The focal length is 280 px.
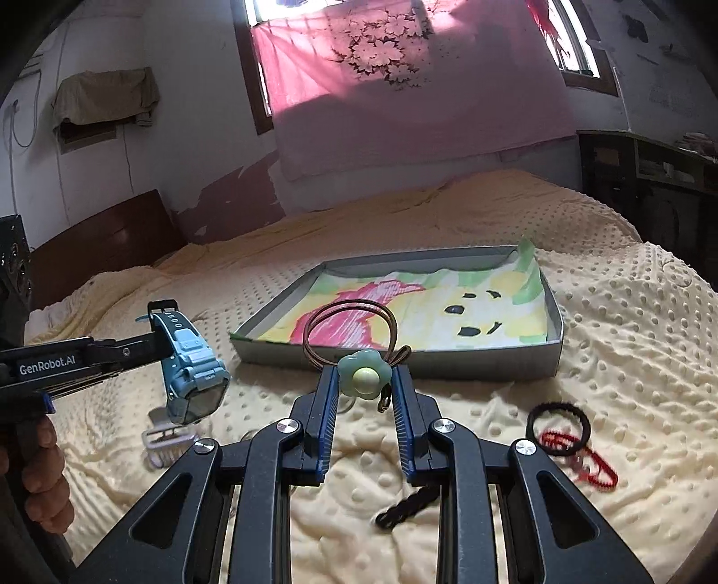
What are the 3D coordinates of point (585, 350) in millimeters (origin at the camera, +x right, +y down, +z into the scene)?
(206, 43, 188)

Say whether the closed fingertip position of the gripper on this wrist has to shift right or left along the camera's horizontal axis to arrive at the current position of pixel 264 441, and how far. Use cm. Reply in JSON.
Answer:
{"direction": "left", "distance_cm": 2.9}

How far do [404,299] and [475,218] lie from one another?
449 millimetres

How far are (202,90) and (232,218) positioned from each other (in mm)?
828

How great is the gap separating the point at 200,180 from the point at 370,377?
5.594 ft

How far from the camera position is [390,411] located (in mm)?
191

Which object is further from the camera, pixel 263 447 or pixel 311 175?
pixel 311 175

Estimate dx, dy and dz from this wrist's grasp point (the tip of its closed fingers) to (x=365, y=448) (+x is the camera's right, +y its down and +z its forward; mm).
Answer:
(2, 66, 47)

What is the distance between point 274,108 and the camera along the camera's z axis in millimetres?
1024

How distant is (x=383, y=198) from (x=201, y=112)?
118.0 centimetres

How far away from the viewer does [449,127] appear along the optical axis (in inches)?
35.47

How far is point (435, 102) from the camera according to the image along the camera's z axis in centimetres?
86.3

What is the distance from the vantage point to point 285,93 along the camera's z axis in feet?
3.221

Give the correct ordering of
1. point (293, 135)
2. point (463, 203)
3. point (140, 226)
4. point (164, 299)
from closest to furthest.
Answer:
point (164, 299)
point (463, 203)
point (293, 135)
point (140, 226)

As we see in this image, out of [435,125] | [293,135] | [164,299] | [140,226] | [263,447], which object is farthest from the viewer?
[140,226]

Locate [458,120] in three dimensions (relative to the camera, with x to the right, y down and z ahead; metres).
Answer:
(0.389, -0.727, 0.875)

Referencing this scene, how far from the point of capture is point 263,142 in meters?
1.136

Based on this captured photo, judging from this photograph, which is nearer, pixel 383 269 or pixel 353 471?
pixel 353 471

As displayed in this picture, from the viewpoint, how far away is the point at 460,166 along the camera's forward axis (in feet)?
3.224

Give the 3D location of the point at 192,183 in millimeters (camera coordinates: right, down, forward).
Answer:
(-1018, -728, 1331)

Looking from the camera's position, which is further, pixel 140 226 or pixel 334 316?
pixel 140 226

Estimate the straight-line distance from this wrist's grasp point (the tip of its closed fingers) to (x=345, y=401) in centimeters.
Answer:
10.0

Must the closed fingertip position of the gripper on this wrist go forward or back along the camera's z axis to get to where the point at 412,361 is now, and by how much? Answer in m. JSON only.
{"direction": "forward", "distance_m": 0.080}

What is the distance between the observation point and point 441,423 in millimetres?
77

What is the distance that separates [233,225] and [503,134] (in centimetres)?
145.0

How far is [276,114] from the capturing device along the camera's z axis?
3.411ft

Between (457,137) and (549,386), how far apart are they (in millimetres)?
1066
